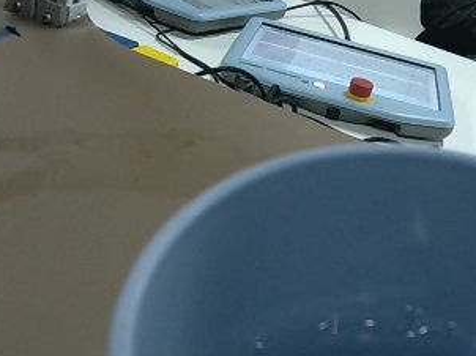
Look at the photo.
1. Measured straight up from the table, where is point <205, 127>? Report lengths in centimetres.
Its height is 0.0 centimetres.
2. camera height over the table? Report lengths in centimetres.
The camera is at 25.7 centimetres.
